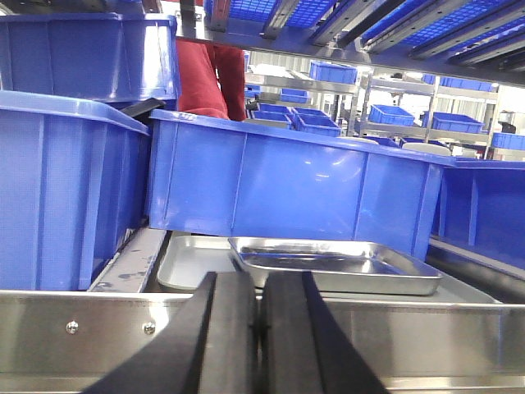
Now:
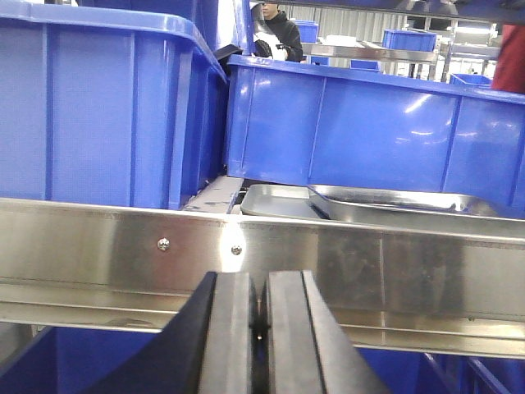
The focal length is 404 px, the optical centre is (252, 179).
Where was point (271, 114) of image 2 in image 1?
[194, 166]
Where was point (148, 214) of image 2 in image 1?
[56, 297]
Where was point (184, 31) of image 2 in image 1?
[97, 114]
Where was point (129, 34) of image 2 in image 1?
[37, 116]
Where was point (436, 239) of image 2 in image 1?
[338, 305]
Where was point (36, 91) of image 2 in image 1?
out of view
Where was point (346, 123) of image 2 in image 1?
[267, 174]
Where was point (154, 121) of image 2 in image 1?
[64, 200]
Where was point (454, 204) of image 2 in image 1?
[364, 252]
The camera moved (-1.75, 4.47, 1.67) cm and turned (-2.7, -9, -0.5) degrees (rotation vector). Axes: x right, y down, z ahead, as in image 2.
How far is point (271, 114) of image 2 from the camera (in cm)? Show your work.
In image 1: (194, 166)
Lens distortion: small
Corrected for the turn = (194, 166) rotated by (2.7, 9, 0.5) degrees = (258, 147)
Shift in y = 147 - 114 = 33 px
Pixels from centre = 147 - 179 = -32 px
Depth = (focal length * move down - pixels from centre * move ahead) / shift = (404 * 4.47 - (-32) * 1.67) / 33 = (1805.88 - (-53.44)) / 33 = 1859.32 / 33 = 56.3 cm
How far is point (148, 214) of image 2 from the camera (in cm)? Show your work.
In image 1: (56, 297)
Lens distortion: small
Corrected for the turn = (56, 297) rotated by (2.7, 9, 0.5) degrees = (130, 269)
Shift in y = 269 - 214 = 55 px
Pixels from centre = 269 - 179 = 90 px
Depth = (focal length * move down - pixels from centre * move ahead) / shift = (404 * 4.47 - 90 * 1.67) / 55 = (1805.88 - 150.3) / 55 = 1655.58 / 55 = 30.1 cm
